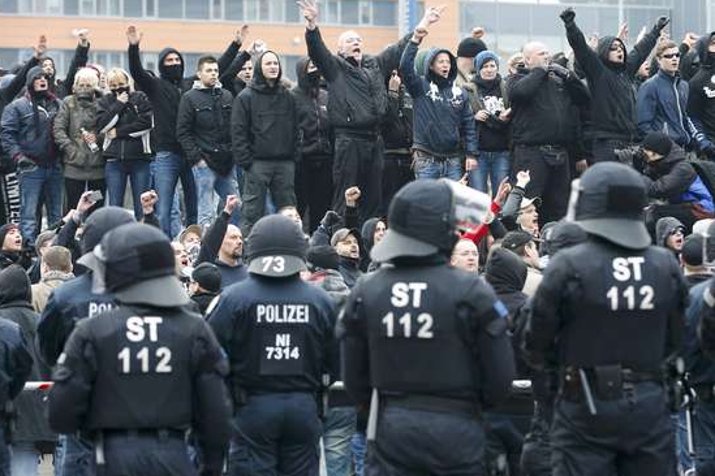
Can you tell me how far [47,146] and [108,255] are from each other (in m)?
9.26

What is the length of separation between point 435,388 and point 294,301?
172 cm

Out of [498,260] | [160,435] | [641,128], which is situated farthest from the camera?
[641,128]

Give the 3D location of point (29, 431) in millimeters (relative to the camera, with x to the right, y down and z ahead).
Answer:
(-2194, 1293, 12337)

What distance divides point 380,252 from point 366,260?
705cm

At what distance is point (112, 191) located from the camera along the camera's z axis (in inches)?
735

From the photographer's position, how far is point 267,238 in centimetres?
1108

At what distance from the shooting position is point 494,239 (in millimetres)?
14669

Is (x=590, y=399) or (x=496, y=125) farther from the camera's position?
(x=496, y=125)

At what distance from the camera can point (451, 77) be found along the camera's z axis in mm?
17769

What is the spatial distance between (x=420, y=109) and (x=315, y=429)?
7.09 m

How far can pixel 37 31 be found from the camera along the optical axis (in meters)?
80.1

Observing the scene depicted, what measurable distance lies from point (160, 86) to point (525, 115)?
380cm

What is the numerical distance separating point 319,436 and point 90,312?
5.17 feet

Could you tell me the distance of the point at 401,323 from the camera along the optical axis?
9555mm

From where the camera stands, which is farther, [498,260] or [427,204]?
[498,260]

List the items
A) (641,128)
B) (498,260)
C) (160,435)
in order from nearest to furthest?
(160,435), (498,260), (641,128)

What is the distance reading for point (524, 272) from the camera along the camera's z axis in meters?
12.0

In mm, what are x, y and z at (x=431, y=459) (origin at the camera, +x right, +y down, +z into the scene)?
(386, 1155, 9531)

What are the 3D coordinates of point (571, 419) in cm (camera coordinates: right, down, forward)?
(115, 98, 986)

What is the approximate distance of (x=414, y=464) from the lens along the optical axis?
9.56 m

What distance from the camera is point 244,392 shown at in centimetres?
1100

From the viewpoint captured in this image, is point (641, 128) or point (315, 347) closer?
point (315, 347)
